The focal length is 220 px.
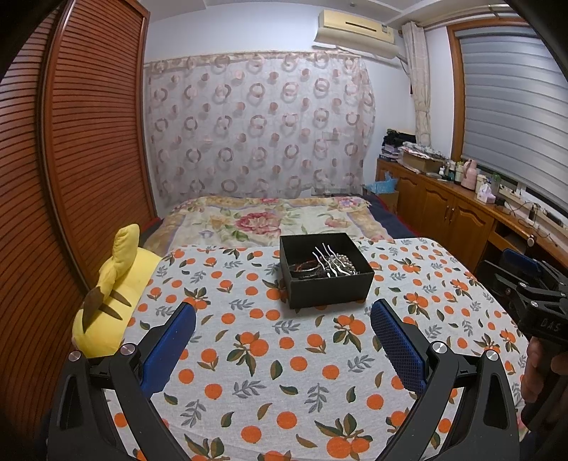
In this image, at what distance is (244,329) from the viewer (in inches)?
11.12

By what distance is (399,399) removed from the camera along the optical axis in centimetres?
17.9

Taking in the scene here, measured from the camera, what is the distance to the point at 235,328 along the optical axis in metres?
0.284

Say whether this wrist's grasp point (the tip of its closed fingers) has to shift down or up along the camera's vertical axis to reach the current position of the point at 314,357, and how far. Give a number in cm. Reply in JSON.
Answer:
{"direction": "down", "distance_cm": 11.1}

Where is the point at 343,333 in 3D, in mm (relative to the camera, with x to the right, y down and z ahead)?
(83, 128, 276)

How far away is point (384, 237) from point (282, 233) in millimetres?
539

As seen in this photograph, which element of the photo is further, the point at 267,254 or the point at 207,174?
the point at 207,174

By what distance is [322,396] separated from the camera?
0.648ft

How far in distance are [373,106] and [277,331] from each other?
7.857 feet

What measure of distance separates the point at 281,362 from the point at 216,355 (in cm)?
8.4

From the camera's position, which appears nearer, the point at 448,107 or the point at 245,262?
the point at 245,262

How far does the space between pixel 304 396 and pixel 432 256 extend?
431 millimetres

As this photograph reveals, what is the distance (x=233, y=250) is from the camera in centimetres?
45.7

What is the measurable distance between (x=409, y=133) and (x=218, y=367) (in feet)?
8.655

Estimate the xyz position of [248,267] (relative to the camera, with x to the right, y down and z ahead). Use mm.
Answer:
(-67, 49, 409)

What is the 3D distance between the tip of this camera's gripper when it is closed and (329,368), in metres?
0.166

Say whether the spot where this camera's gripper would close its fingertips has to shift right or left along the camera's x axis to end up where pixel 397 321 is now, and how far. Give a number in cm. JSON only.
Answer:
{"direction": "right", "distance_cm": 5.1}

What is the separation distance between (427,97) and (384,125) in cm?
62.3

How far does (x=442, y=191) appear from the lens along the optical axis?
1.313 m

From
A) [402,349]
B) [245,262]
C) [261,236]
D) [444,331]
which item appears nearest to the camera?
[402,349]

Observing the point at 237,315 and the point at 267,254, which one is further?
the point at 267,254

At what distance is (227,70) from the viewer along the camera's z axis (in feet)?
5.044

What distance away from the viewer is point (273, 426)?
6.50 inches

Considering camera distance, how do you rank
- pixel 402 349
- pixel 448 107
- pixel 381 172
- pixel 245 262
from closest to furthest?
1. pixel 402 349
2. pixel 245 262
3. pixel 448 107
4. pixel 381 172

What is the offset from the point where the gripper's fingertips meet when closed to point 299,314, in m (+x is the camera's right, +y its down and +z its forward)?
(0.023, 0.073, 0.179)

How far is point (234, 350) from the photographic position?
0.251 m

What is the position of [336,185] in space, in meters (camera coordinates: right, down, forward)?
(0.563, -0.597, 2.236)
